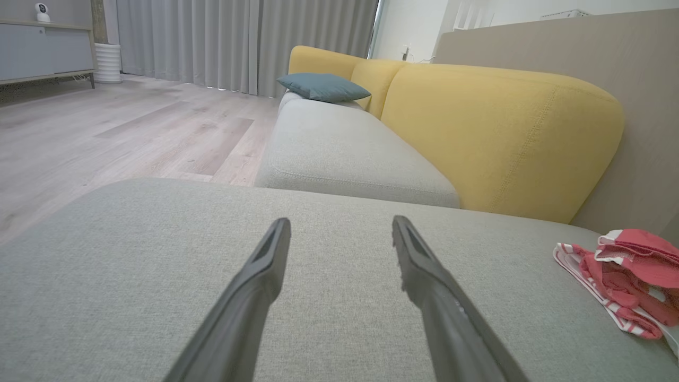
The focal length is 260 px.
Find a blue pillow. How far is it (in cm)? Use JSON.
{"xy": [324, 86], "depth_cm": 163.2}
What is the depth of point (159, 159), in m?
1.276
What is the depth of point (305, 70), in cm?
262.6
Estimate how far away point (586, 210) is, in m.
0.709
